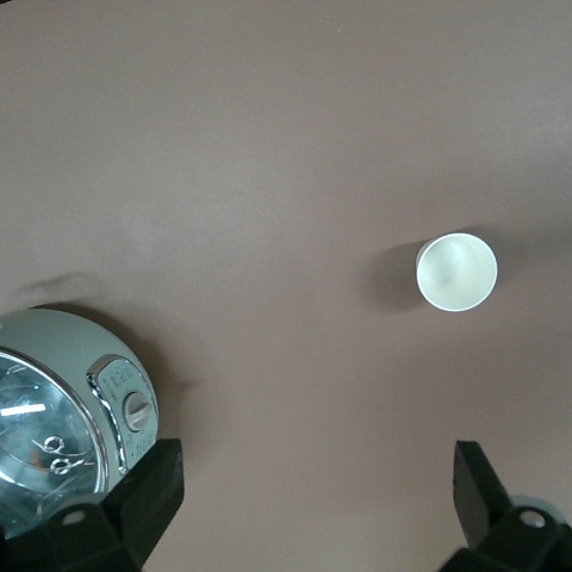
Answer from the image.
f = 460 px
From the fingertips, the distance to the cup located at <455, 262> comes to 39.7cm.
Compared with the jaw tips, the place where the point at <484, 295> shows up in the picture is higher.
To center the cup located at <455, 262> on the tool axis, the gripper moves 13.3cm right and 6.2cm up.
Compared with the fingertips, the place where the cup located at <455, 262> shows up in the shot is higher.
